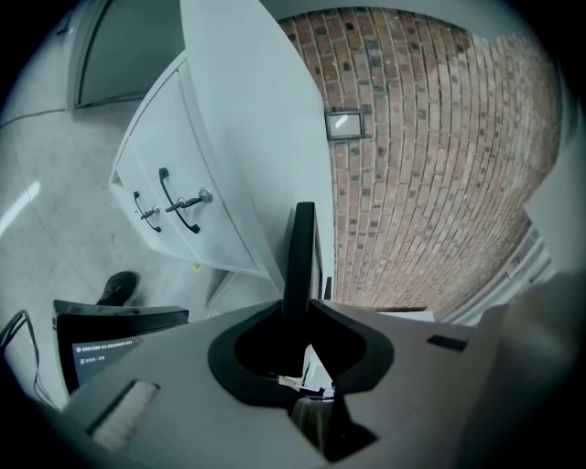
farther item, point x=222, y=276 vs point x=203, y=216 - point x=222, y=276
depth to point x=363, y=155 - 51.6 cm
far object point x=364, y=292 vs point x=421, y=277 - point x=364, y=292
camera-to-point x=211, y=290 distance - 79.5 cm
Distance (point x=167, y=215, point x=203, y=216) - 12.4 cm
